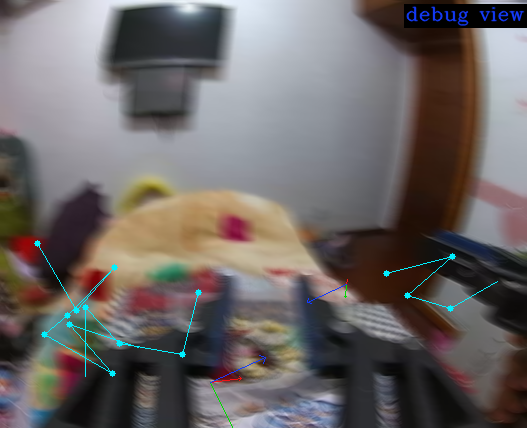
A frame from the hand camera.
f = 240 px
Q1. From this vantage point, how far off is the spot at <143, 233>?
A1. ~2.2 ft

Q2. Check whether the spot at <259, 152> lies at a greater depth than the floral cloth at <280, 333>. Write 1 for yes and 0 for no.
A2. 1

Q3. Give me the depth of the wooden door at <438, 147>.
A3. ~5.1 ft

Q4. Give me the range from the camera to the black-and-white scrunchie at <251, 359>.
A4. ~0.8 ft

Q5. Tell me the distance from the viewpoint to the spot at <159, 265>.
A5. ~1.9 ft

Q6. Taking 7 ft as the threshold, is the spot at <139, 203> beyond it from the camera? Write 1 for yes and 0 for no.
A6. 0

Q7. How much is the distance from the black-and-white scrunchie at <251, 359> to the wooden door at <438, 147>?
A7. ~7.0 ft

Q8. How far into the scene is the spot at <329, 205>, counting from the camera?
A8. ~6.3 ft

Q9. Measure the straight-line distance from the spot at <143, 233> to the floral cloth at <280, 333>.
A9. ~1.9 ft

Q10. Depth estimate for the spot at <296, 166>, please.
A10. ~5.5 ft

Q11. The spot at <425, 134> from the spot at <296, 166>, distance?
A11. ~4.2 ft

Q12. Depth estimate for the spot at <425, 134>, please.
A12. ~5.5 ft

